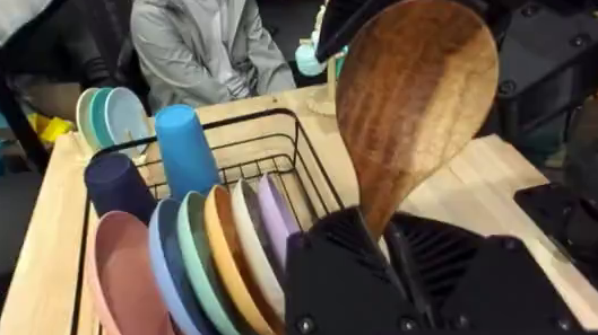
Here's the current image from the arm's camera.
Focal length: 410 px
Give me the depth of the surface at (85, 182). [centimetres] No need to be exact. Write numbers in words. Forty-three centimetres.
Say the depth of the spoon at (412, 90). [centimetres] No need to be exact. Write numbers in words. Eighteen centimetres.
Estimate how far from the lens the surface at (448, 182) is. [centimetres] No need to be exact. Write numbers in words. Sixty-two centimetres.
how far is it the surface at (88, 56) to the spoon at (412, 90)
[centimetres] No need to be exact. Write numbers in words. Two hundred twenty-one centimetres.
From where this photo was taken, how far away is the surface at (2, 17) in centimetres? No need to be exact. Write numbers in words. One hundred twenty-four centimetres.
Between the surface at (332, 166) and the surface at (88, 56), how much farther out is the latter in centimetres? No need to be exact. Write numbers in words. One hundred thirty-five centimetres.
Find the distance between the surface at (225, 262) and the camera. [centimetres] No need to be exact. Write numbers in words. Thirty-five centimetres.
